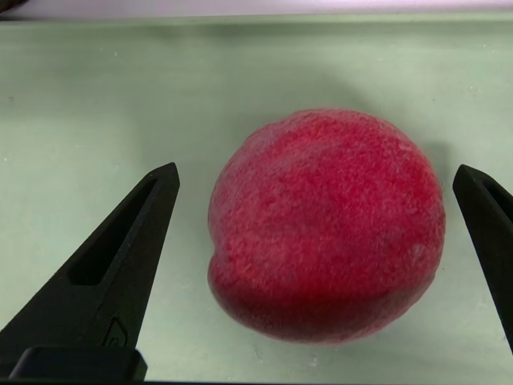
The peach seen at (327, 223) is at a depth of 0.078 metres.
The width across the peach seen at (327, 223) works out to 0.059 metres.
